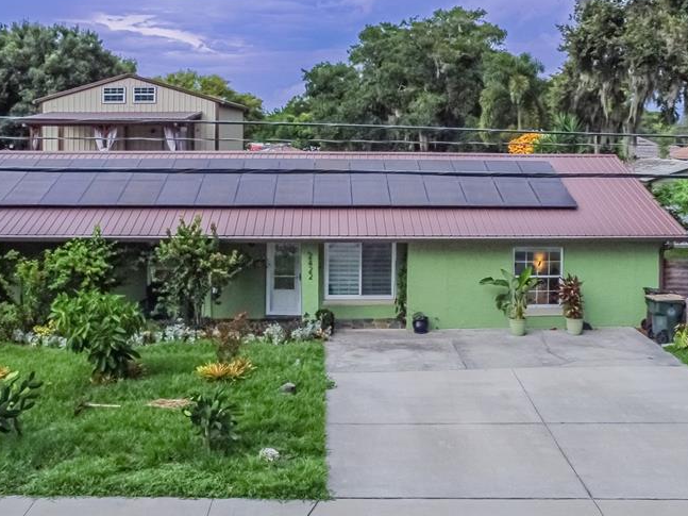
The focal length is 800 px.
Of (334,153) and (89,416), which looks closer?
(89,416)

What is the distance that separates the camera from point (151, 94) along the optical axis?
1239 inches

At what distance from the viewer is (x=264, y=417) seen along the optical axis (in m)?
10.1

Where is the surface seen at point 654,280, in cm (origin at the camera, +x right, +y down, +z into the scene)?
(617, 44, 1654)

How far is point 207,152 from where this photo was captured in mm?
19818

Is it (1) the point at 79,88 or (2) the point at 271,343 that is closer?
(2) the point at 271,343

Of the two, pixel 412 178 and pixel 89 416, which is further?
pixel 412 178

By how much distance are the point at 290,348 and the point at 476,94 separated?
33.6 meters

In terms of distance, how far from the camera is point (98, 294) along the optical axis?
1183cm

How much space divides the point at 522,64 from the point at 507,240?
3009 cm

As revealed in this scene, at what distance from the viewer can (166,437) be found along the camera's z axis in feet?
30.1

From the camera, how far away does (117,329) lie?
11246 millimetres

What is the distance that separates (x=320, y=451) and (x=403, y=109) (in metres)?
38.2

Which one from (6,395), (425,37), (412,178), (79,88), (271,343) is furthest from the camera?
(425,37)

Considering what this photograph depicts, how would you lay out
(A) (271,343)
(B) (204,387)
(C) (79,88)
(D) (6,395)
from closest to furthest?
1. (D) (6,395)
2. (B) (204,387)
3. (A) (271,343)
4. (C) (79,88)

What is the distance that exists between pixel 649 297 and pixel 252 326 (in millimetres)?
7628

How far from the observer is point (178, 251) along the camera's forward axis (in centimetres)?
1493

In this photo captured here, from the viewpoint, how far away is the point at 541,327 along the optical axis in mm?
16455

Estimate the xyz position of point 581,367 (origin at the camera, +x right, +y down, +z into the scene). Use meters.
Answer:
(3.80, 1.76, 13.27)

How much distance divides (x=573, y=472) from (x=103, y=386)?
21.2ft

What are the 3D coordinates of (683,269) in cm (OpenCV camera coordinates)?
(676, 23, 1663)

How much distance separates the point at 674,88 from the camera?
24677 mm

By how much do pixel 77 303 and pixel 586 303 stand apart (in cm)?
1006
